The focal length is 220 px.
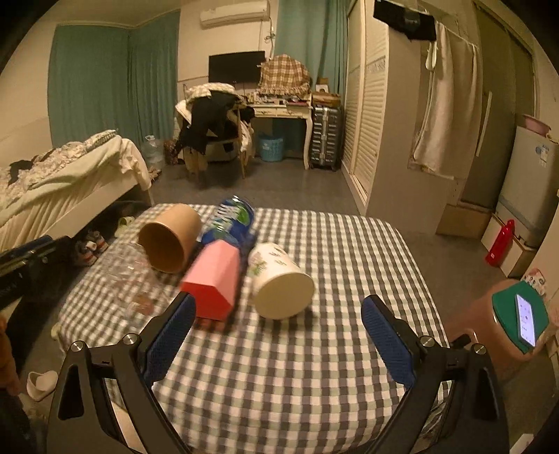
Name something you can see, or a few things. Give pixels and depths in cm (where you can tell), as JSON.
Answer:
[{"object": "white printed cup", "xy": [280, 283], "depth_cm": 22.0}, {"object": "glass", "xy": [129, 279]}, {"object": "table", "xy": [280, 377], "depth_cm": 18.6}]

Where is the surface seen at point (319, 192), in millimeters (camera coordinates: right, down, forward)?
(346, -370, 1827)

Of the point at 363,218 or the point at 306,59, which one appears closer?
the point at 363,218

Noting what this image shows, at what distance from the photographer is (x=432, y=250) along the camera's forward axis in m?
1.170

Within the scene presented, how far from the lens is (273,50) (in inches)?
75.28

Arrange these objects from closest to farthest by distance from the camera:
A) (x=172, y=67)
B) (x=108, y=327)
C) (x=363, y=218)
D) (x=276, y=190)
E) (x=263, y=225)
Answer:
1. (x=108, y=327)
2. (x=263, y=225)
3. (x=363, y=218)
4. (x=276, y=190)
5. (x=172, y=67)

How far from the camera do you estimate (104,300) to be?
9.26 inches

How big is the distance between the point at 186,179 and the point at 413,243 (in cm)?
212.6

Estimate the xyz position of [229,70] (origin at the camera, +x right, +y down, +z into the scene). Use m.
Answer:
(-0.637, -2.057, 2.063)

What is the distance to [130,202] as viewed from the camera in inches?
58.27

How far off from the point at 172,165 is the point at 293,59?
2039 mm

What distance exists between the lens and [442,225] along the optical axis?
1.272 metres

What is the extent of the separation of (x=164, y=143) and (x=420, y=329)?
3.042 meters

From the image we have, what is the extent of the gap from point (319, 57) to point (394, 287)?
2700 millimetres

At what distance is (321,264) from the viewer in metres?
0.333

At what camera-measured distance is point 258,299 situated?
0.730ft

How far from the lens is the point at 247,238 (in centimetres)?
33.0

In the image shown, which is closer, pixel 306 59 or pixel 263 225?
pixel 263 225
